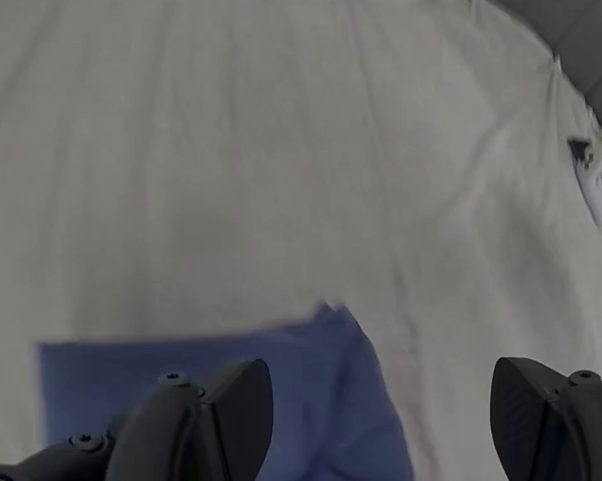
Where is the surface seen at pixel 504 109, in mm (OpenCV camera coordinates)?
(294, -192, 436)

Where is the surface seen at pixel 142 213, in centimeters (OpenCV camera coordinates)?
(-11.6, -1.7, 24.5)

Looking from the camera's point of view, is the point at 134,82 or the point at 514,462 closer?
the point at 514,462

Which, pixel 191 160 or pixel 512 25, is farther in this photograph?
pixel 512 25

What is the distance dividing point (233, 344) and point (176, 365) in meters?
0.038

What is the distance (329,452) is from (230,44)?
38.2cm

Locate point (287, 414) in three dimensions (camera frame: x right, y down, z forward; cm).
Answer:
(-1.3, 10.7, 20.4)

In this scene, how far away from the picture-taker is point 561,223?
1.198ft

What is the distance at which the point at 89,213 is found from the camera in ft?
0.764

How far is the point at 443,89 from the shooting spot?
0.414 m

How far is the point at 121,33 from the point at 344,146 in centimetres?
27.0

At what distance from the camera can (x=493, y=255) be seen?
0.315 m

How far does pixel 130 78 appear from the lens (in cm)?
29.0

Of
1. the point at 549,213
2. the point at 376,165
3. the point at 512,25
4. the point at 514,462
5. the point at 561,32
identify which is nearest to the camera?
the point at 514,462

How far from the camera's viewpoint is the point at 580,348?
28.5cm

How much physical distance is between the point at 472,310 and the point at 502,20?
2.403 ft

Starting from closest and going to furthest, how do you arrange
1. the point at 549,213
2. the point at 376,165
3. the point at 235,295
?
the point at 235,295 → the point at 376,165 → the point at 549,213

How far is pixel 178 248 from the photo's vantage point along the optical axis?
24.3 centimetres

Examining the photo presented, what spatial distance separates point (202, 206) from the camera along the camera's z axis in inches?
10.26

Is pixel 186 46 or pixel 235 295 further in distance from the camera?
pixel 186 46

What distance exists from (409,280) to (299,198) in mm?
112

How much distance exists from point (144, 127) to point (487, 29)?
686mm

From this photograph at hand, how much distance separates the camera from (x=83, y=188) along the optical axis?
238 millimetres
